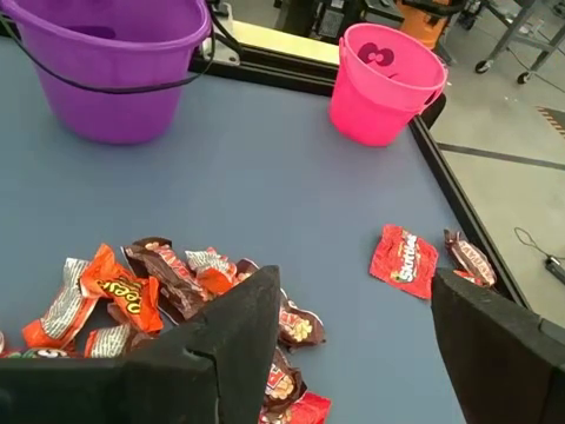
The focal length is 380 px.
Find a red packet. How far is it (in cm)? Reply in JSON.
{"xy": [405, 258], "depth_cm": 42.0}
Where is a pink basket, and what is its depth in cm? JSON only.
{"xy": [389, 81], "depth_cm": 45.5}
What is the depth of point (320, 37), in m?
2.127
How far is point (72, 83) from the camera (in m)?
0.305
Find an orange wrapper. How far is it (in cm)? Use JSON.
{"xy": [110, 282], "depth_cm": 27.0}
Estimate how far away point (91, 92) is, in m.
0.324
